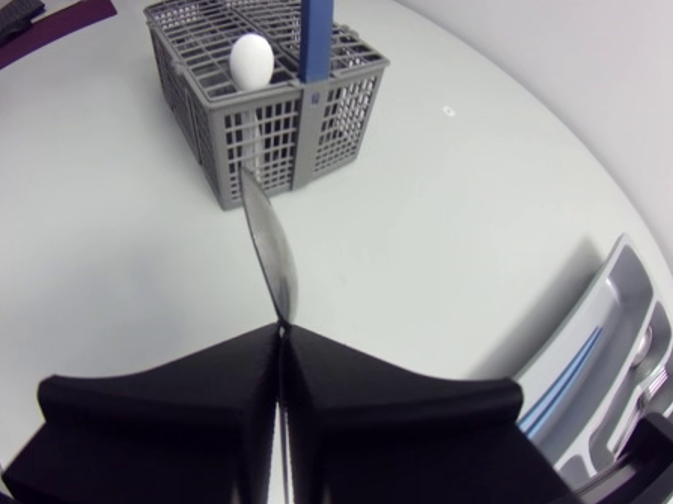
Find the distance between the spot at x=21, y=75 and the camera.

around 342 millimetres

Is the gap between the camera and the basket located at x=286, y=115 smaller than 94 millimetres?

no

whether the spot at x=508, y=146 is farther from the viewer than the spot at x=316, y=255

yes

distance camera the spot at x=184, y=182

around 291 millimetres

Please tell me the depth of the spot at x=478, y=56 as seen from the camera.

around 550 millimetres

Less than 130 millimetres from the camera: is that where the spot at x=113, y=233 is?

no

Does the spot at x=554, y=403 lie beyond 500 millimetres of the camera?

no

